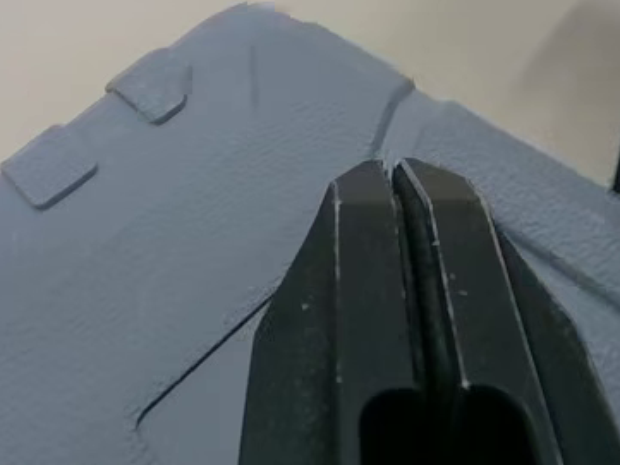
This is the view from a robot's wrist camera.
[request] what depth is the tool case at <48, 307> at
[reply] 4.7 inches.
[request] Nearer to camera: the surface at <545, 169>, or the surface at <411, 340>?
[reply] The surface at <411, 340>.
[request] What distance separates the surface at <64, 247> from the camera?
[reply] 5.0 inches.
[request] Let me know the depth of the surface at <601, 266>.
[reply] 3.9 inches.
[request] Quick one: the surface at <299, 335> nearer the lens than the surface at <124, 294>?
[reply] Yes.
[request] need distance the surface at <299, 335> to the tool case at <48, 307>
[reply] 2.8 inches.
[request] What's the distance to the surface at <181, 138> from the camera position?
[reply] 5.2 inches.
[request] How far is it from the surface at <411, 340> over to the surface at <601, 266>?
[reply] 2.0 inches.
